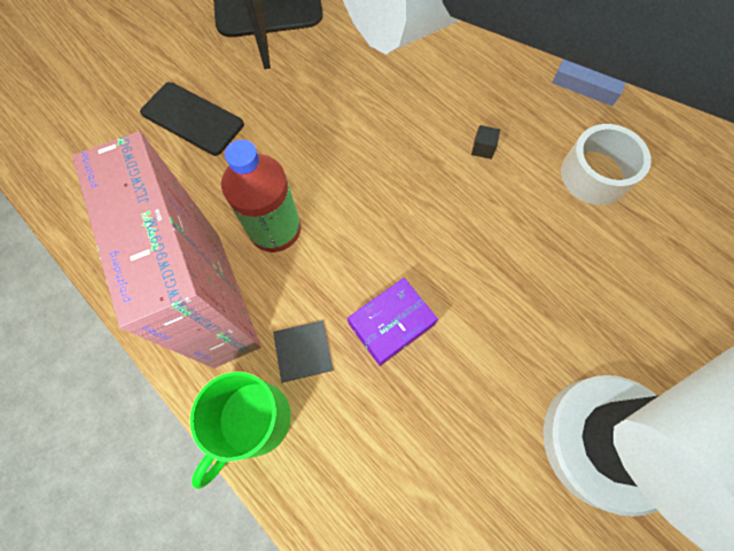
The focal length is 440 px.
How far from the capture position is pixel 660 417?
0.297m

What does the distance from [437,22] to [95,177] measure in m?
0.291

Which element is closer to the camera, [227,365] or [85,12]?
[227,365]

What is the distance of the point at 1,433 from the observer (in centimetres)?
126.7

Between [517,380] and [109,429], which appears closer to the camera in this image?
[517,380]

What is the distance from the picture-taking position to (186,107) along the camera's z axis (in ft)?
2.077

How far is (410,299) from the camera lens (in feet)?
1.666

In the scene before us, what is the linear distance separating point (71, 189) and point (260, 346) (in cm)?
34.9

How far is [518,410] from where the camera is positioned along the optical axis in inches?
19.56

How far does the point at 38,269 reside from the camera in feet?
4.720

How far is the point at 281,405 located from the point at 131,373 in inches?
42.69

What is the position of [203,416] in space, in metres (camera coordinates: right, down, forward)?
(-0.163, 0.141, 0.440)

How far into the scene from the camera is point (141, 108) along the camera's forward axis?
63.3cm

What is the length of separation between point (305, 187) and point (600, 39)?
0.453m

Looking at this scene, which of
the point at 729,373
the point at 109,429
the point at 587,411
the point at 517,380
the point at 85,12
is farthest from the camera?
the point at 109,429

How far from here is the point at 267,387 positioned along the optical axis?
42.2 centimetres

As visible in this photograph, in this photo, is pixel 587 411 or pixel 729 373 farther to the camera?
pixel 587 411

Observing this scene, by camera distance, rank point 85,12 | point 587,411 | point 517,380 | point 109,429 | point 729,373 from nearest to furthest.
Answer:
1. point 729,373
2. point 587,411
3. point 517,380
4. point 85,12
5. point 109,429

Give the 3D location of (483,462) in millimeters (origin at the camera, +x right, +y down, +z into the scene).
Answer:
(127, 203, 479)

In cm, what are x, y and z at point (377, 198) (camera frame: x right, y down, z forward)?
(1.5, -10.4, 59.1)

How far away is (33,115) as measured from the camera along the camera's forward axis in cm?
64.0

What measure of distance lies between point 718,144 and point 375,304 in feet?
1.779

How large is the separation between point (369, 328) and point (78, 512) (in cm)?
120.5
